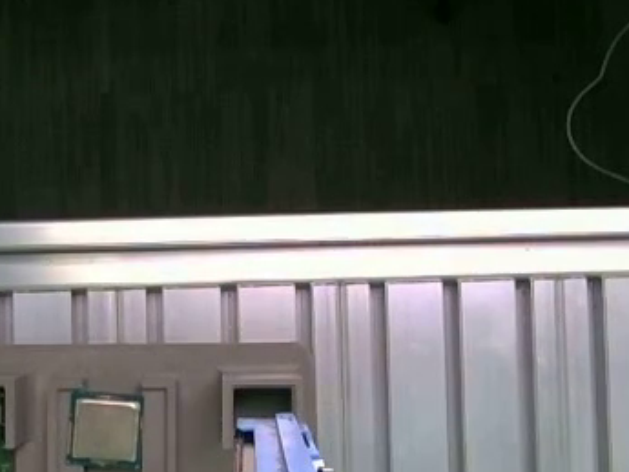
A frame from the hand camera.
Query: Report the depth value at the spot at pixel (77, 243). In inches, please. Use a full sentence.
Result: The range from the camera to the spot at pixel (77, 243) is 14.6 inches.
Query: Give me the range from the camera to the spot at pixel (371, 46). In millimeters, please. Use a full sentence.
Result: From the viewpoint of this photo, the spot at pixel (371, 46) is 1255 millimeters away.
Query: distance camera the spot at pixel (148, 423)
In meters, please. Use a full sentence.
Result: The camera sees the spot at pixel (148, 423) at a depth of 0.359 meters.
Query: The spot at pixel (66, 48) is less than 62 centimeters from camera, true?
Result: No
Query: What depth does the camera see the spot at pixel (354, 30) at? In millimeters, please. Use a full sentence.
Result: The spot at pixel (354, 30) has a depth from the camera of 1254 millimeters.
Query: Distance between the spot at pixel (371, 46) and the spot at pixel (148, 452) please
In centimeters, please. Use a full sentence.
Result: The direct distance between the spot at pixel (371, 46) and the spot at pixel (148, 452) works out to 101.2 centimeters.
